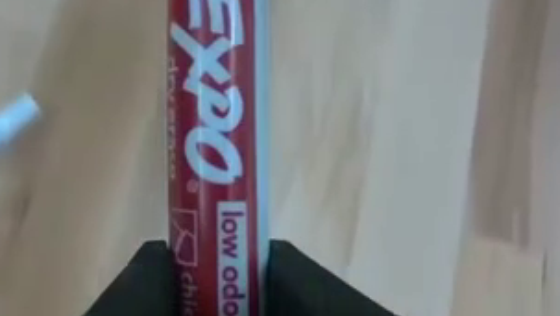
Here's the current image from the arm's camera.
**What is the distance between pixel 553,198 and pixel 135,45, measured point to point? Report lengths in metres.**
About 0.184 metres

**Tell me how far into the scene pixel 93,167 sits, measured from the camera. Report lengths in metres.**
About 0.207 metres

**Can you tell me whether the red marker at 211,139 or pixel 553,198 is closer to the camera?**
The red marker at 211,139

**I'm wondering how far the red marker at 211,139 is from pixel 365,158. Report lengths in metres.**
About 0.159 metres

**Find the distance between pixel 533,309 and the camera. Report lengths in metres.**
About 0.260 metres

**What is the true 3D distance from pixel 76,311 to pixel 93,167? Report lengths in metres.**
About 0.051 metres

